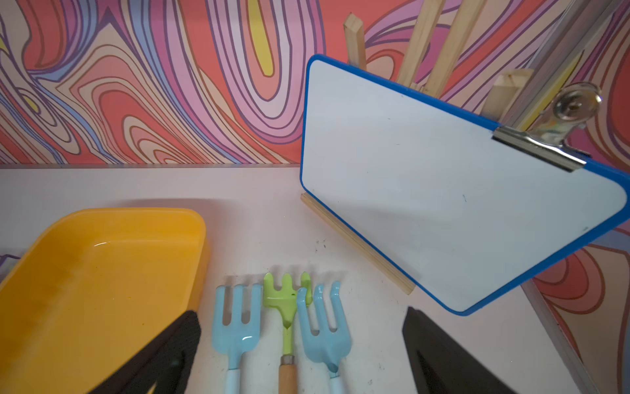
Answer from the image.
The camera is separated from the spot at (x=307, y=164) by 37.2 cm.
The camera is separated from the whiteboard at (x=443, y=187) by 21.9 cm.
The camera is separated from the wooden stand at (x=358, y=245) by 33.9 cm.
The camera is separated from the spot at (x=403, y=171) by 24.3 cm.
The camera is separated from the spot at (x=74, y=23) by 35.0 cm.
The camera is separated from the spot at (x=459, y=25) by 17.5 cm.
